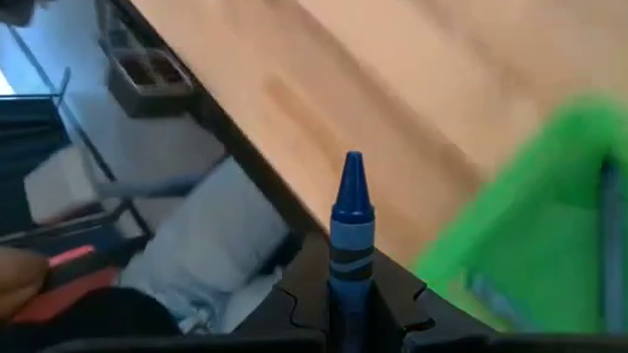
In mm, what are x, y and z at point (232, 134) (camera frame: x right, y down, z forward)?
(-59, -30, 287)

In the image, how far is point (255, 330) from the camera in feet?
0.192

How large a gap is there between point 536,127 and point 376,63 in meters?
0.085

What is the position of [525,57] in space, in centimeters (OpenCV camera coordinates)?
(9.2, -5.2, 17.2)

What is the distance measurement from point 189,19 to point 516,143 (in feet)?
0.796

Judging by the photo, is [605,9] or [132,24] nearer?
[605,9]

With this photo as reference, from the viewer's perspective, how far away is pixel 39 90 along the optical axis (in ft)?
7.635

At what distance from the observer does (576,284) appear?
176 millimetres

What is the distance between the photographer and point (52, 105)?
92.12 inches

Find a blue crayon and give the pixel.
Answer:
[350, 230]

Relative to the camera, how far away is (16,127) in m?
2.123

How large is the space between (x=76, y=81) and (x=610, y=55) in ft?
8.219

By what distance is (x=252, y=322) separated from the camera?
6.2 centimetres

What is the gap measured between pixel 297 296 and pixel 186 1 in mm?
286

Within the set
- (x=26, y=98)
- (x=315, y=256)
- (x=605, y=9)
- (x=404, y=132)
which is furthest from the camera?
(x=26, y=98)

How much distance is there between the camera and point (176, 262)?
26.73 inches

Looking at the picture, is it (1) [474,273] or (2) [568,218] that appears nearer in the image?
(2) [568,218]

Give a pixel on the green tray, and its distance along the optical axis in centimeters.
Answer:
(543,212), 17.8 centimeters

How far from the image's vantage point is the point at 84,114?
2.186 metres
